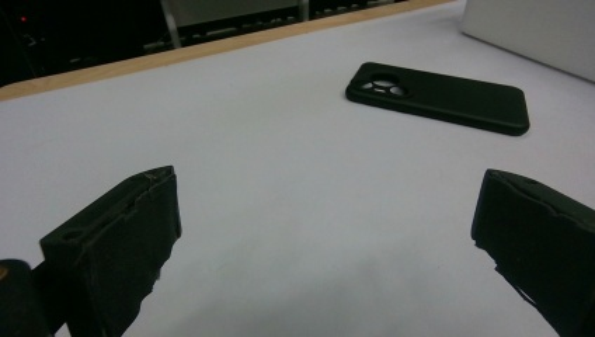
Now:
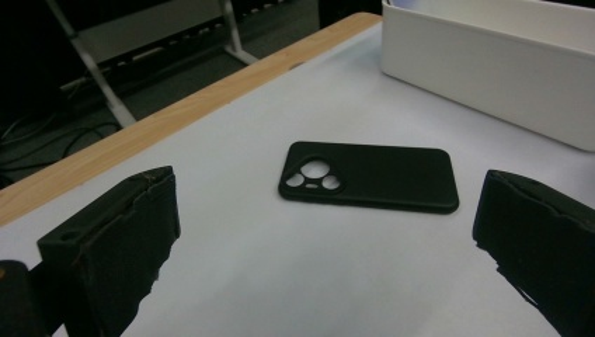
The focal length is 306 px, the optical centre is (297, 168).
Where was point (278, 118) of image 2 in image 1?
[351, 48]
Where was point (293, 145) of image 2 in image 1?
[365, 64]
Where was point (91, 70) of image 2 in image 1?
[171, 32]
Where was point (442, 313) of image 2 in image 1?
hidden
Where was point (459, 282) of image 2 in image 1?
hidden
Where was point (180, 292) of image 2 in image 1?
[241, 143]
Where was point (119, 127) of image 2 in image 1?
hidden
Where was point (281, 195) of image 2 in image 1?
[347, 96]
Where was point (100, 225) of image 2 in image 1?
on the gripper
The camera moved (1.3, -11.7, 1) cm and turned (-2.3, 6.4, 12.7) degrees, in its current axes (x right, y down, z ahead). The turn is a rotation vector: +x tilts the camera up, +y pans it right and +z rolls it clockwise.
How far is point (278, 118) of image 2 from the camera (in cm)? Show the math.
Match in image 1: (351, 48)
Lens distortion: small
With the camera's turn undone = (351, 48) rotated by (2.3, -6.4, -12.7) degrees = (288, 29)
Parallax in y = 29 − 118 = -89 px
Pixels from centre = 29 − 168 = -139 px
Depth = (focal length × move down − pixels from centre × move ahead) / parallax = (306 × (-11.7) − (-139) × 1) / (-89) = (-3580.2 − (-139)) / (-89) = -3441.2 / (-89) = 38.7 cm
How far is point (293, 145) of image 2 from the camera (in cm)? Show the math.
Match in image 1: (365, 64)
Lens distortion: small
With the camera's turn undone = (365, 64) rotated by (2.3, -6.4, -12.7) degrees = (305, 43)
Parallax in y = 43 − 145 = -102 px
Pixels from centre = 43 − 168 = -125 px
Depth = (focal length × move down − pixels from centre × move ahead) / parallax = (306 × (-11.7) − (-125) × 1) / (-102) = (-3580.2 − (-125)) / (-102) = -3455.2 / (-102) = 33.9 cm
